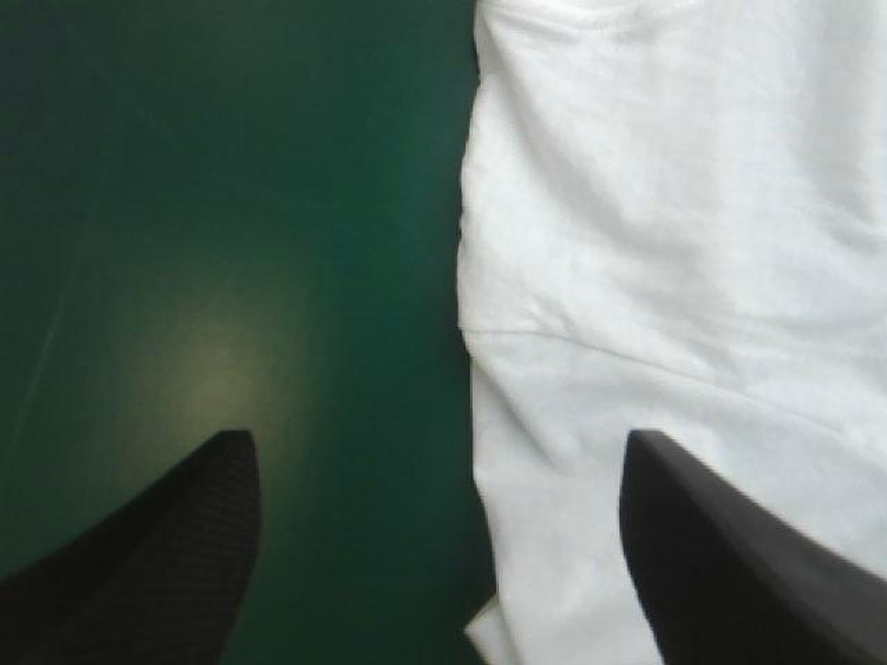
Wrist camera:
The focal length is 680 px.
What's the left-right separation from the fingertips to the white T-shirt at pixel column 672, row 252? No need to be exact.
Right 3 in.
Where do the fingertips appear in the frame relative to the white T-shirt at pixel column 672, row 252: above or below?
Below.
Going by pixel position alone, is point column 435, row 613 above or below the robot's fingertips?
Below.
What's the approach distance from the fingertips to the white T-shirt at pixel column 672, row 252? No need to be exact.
4 in.
